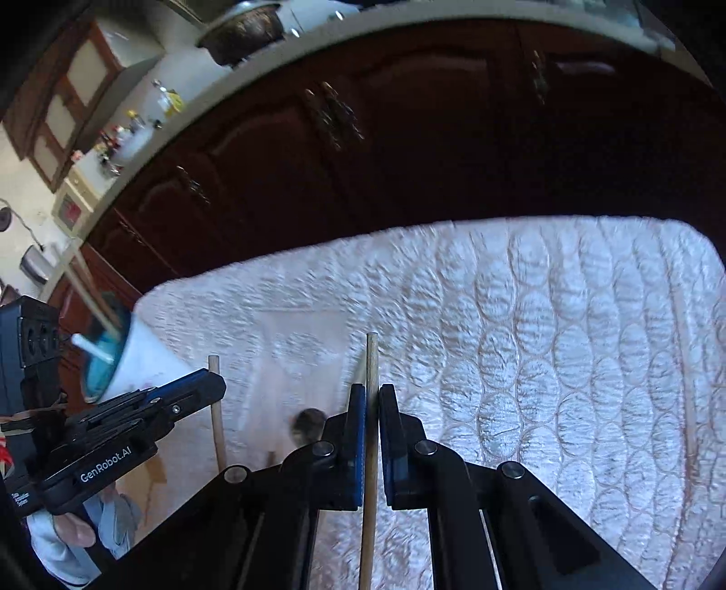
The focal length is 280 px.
[request] How much farther into the scene does point (296, 174) lie than point (478, 248)?
[reply] 38.6 cm
[request] Which is farther out, point (308, 157) or point (311, 120)?
[reply] point (308, 157)
[request] Quick one: depth of point (238, 384)?
[reply] 26.2 cm
[request] Estimate depth: point (162, 512).
[reply] 20.2 cm
[request] What's the straight distance from point (238, 384) over to point (311, 120)?
[reply] 51.9 cm
[request] Point (380, 200): less than 43 cm from camera? (yes/no)
[reply] no
